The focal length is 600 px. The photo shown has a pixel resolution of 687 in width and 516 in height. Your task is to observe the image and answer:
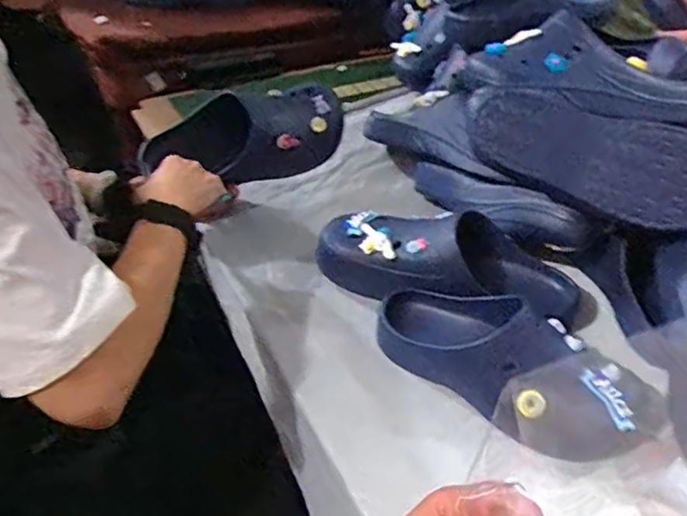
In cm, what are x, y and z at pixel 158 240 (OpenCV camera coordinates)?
(-16.7, -1.6, 55.4)

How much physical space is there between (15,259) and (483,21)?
0.76 m

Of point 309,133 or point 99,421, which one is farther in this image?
point 309,133

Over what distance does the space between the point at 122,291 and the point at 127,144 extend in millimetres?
739

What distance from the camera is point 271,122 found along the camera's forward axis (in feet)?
2.58

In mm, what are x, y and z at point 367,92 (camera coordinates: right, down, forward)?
(46, -306, 1110)

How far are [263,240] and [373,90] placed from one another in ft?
1.39

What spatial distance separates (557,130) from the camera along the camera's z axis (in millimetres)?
639

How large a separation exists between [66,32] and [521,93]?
75.6 centimetres

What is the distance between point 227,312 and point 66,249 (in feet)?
1.04

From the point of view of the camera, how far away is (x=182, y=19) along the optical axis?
1.05 meters

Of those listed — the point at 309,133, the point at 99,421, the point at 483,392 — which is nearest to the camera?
the point at 99,421

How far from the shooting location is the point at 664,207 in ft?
2.07

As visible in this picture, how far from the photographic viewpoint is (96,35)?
102.4cm

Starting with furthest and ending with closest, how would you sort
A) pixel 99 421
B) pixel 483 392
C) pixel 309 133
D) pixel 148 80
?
pixel 148 80 → pixel 309 133 → pixel 483 392 → pixel 99 421

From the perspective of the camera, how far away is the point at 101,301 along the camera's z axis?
18.37 inches

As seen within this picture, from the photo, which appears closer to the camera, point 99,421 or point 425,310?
point 99,421

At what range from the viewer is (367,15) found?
1.21 meters

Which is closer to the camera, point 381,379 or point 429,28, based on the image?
point 381,379

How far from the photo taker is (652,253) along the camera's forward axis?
0.66 m

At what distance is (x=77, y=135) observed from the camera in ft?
3.55

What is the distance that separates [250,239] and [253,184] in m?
0.08

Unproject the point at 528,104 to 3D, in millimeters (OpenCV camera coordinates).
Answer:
(200, -165, 638)
